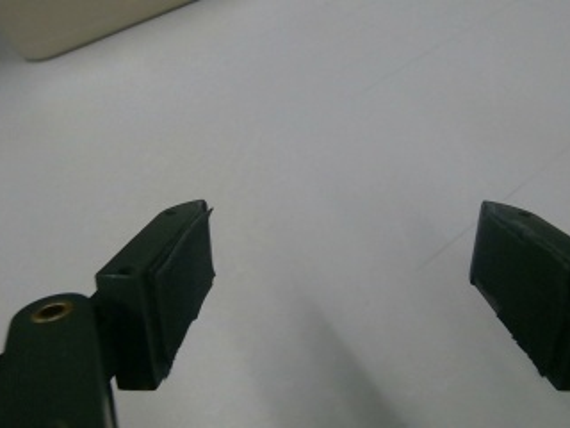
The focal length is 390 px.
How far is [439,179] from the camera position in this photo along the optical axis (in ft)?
0.668

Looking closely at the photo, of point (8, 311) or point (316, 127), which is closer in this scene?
point (8, 311)

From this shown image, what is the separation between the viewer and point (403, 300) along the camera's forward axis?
167 millimetres

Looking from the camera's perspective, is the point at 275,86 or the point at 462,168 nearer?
the point at 462,168

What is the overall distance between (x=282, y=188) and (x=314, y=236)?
0.038 m

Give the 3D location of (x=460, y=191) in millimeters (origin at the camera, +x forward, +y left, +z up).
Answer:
(196, -92, 12)

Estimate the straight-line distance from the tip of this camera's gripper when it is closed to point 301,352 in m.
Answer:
0.073

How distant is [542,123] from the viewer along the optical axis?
21.5cm

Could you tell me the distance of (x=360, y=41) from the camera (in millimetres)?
296

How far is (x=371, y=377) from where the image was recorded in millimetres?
151

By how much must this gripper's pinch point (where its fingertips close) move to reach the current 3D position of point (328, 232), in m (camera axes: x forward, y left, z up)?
(0.084, -0.006, -0.003)

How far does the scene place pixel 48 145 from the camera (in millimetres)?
280

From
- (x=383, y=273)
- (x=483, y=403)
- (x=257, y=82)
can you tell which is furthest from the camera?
(x=257, y=82)

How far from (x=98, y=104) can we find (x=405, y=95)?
226 millimetres

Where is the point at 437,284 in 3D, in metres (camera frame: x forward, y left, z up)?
(0.169, -0.068, -0.031)

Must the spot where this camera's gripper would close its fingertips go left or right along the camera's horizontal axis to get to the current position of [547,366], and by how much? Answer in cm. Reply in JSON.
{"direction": "right", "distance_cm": 3.4}

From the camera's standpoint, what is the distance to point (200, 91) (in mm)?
289

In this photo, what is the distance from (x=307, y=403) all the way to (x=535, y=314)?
10.1 centimetres

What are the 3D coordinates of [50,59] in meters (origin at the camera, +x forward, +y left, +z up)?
(0.360, 0.209, 0.138)

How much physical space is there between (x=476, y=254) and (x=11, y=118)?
345 mm

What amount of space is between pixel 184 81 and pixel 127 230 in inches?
5.44

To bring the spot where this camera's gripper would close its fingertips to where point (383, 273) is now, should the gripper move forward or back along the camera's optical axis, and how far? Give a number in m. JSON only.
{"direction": "forward", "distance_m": 0.065}

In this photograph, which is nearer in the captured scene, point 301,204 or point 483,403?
point 483,403

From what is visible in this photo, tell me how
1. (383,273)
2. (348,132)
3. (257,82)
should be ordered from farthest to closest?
1. (257,82)
2. (348,132)
3. (383,273)

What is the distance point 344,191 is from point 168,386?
0.125 m

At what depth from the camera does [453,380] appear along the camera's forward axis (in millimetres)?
145

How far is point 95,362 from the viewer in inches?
2.27
